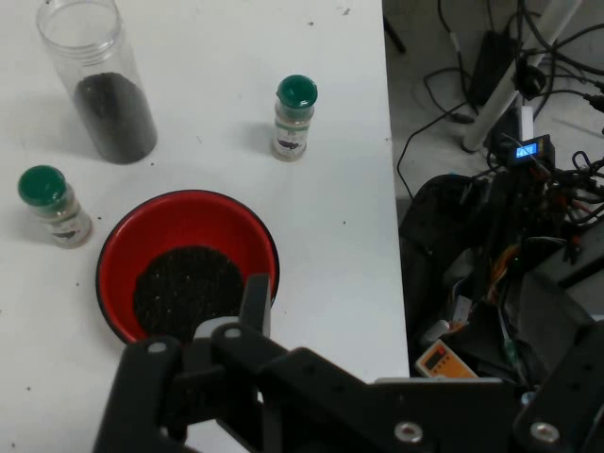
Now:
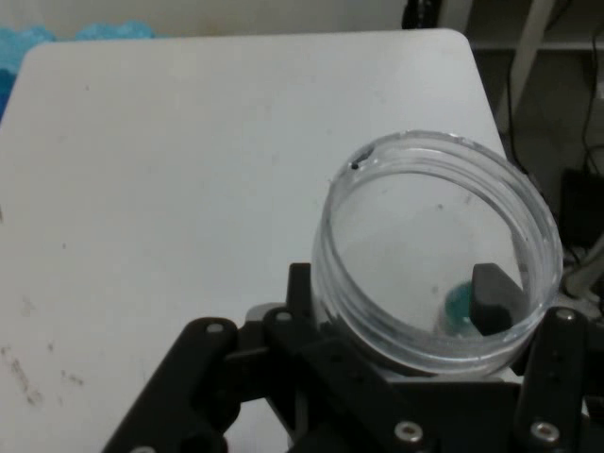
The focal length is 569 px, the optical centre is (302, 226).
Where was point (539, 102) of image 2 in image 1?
out of view
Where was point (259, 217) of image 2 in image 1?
[143, 16]
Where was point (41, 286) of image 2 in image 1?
out of view
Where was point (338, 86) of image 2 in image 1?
out of view
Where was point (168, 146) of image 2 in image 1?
out of view
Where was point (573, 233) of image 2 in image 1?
[480, 93]
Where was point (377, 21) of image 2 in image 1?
out of view
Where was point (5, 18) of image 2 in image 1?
out of view
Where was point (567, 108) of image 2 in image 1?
out of view
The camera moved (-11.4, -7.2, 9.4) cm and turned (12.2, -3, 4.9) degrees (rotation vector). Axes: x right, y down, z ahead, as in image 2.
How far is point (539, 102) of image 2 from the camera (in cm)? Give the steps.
Match in image 1: out of view, so can't triangulate
Depth ~ 140.3 cm
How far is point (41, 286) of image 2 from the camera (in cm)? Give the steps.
Match in image 1: out of view, so can't triangulate
Depth ~ 57.0 cm
